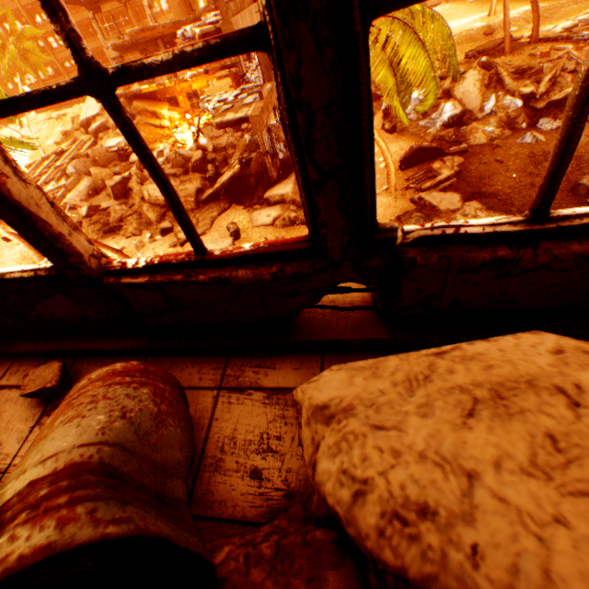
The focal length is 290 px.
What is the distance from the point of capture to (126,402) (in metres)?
0.98

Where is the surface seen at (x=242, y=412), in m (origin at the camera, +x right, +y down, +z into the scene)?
(-0.26, 0.60, 1.49)

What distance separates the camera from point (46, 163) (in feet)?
97.1

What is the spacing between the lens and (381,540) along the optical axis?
2.07 ft

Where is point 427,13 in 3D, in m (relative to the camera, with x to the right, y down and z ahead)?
(3.88, -8.20, 8.59)

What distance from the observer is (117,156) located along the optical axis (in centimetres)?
2366

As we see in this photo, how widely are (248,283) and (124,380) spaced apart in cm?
65

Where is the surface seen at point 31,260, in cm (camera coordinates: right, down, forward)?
(-1578, -202, 1769)

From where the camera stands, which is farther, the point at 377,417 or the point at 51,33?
the point at 51,33

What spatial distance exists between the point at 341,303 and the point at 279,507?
102 cm

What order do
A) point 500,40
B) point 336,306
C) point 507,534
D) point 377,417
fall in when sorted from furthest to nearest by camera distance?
point 500,40, point 336,306, point 377,417, point 507,534

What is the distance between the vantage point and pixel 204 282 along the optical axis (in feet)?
4.79

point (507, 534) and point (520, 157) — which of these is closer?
point (507, 534)

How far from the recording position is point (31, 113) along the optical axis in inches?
2383

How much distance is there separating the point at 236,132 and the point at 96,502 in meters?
24.9

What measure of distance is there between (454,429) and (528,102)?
2085cm

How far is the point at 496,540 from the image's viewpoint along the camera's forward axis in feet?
1.95

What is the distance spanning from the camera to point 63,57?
44.5m

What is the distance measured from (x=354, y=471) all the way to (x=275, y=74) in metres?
1.11

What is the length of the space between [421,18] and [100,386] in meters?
11.6

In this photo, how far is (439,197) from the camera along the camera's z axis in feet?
38.3

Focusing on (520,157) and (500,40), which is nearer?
(520,157)

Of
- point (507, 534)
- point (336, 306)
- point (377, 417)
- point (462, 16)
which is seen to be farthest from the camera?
point (462, 16)
